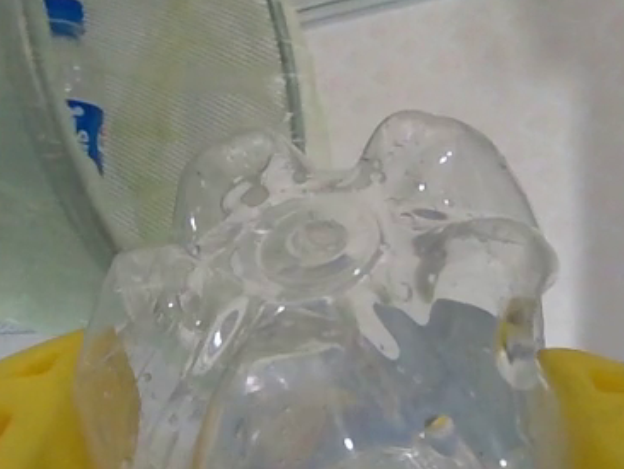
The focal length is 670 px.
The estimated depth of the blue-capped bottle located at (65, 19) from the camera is 41.9 centimetres.
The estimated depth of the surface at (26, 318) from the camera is 24.4 centimetres.
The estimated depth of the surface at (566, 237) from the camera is 78.2 centimetres.
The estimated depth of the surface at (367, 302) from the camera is 8.4 centimetres.
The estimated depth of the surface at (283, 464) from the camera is 7.7 centimetres.
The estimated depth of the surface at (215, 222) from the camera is 9.2 centimetres.
